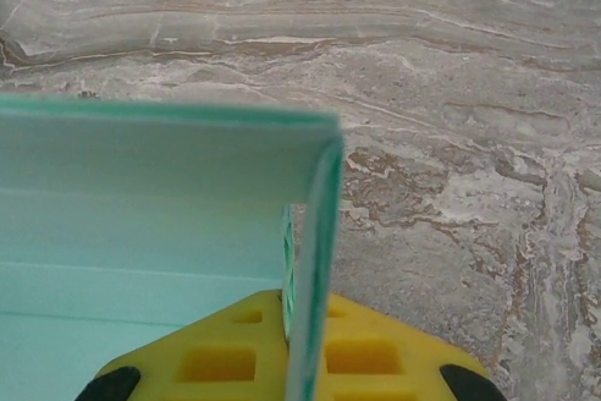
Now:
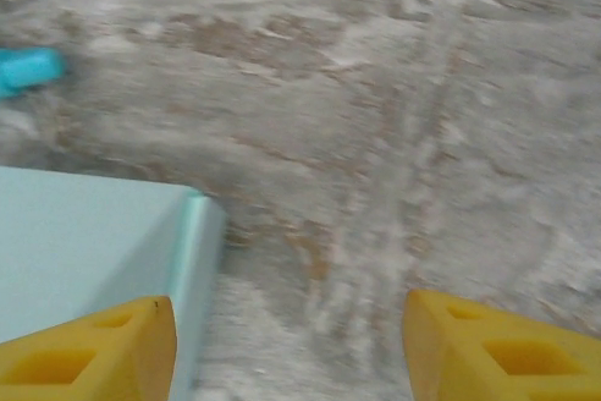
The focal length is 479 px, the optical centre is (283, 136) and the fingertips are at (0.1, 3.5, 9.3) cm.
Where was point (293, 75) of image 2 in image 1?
[393, 220]
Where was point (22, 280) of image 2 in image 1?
out of view
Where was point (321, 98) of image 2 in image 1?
[433, 255]
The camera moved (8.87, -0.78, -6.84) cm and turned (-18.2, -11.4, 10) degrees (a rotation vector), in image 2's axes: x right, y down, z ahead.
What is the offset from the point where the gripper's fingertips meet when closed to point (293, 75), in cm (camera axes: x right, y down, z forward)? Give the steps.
In image 1: (393, 220)
Lens distortion: small
Corrected for the turn = (393, 220) rotated by (18.2, 11.4, -10) degrees = (501, 36)
Disparity in x = 501 - 293 = 208 px
Pixels from centre = 501 - 283 = 218 px
Depth = (focal length · move right - pixels from centre · move ahead) / disparity = (479 · 8.87 - 218 · (-6.84)) / 208 = (4248.73 - (-1491.12)) / 208 = 5739.85 / 208 = 27.6 cm
Right of the camera = (x - centre x) · depth / focal length = (293 - 283) · 27.6 / 479 = 0.6 cm
Down from the camera = (y - centre y) · depth / focal length = (75 - 136) · 27.6 / 479 = -3.5 cm
From the fingertips = (right, down, depth) - fingertips = (0.6, -3.5, 27.6) - (0.1, 3.5, 9.3) = (0.5, -7.0, 18.3) cm
Between the fingers? no
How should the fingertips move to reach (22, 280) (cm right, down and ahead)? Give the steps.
In image 1: out of view, so can't triangulate
Depth ≈ 17.1 cm
Right of the camera = (x - centre x) · depth / focal length = (22 - 283) · 17.1 / 479 = -9.3 cm
Down from the camera = (y - centre y) · depth / focal length = (280 - 136) · 17.1 / 479 = 5.1 cm
From the fingertips = (right, down, depth) - fingertips = (-9.3, 5.1, 17.1) - (0.1, 3.5, 9.3) = (-9.4, 1.6, 7.8) cm
Between the fingers? no
